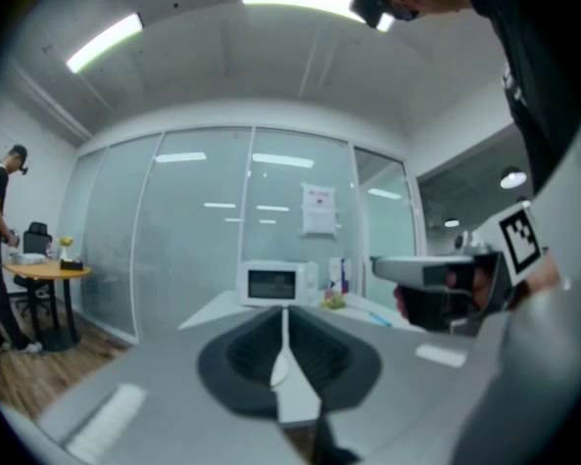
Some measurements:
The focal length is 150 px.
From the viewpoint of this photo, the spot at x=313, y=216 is 1.3 m away.
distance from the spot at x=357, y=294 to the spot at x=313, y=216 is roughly 0.8 m
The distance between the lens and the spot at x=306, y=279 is 0.8 m.
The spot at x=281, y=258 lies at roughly 1.2 m from the camera.
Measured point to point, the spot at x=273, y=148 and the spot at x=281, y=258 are 1.1 m apart.
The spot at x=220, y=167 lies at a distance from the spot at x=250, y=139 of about 0.4 m.
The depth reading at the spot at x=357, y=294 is 1.2 m.
